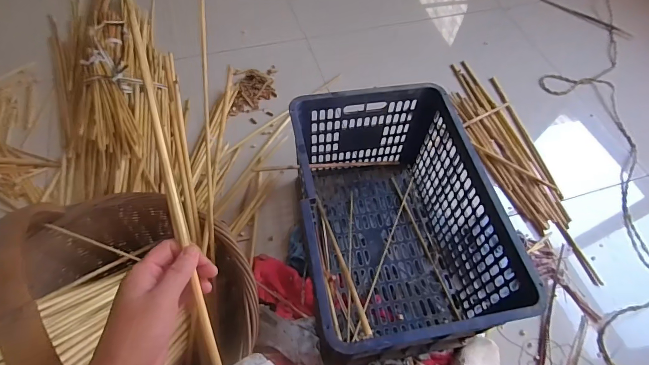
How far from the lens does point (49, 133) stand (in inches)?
40.93

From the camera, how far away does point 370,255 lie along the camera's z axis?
0.851 meters

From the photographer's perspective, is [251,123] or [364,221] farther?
[251,123]

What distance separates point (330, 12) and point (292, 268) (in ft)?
3.875

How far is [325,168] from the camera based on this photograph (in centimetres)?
95.7

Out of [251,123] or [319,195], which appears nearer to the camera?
[319,195]

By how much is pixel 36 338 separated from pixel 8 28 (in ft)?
4.408

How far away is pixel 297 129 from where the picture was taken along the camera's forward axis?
702mm

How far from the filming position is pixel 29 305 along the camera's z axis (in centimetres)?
35.5

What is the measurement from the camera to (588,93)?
1221 millimetres

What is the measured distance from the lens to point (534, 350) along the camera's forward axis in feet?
2.579

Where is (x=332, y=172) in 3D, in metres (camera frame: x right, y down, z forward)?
(0.022, -0.027, 0.963)

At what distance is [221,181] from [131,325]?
0.638 m

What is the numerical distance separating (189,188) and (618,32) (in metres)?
1.698

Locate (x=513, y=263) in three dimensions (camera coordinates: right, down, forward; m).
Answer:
(0.312, 0.132, 0.591)

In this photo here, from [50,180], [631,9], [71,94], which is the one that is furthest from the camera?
[631,9]

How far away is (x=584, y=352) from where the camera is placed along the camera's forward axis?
2.586ft

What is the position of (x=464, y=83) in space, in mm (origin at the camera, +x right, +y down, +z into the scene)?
(465, -328, 1189)

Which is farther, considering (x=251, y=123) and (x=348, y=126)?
(x=251, y=123)

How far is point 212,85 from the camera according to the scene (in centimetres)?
116.2

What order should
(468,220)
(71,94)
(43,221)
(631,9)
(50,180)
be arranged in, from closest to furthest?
(43,221), (468,220), (50,180), (71,94), (631,9)

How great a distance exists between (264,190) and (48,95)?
2.556 feet

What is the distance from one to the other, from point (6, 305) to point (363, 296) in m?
0.603
